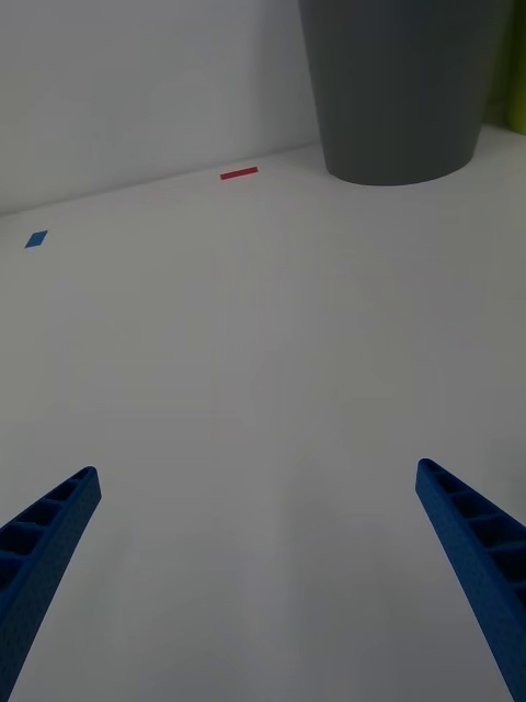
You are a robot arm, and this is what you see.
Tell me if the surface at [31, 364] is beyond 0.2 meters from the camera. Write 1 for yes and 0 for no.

1

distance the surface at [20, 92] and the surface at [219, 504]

approx 0.541 meters

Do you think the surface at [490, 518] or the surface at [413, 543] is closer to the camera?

The surface at [490, 518] is nearer.

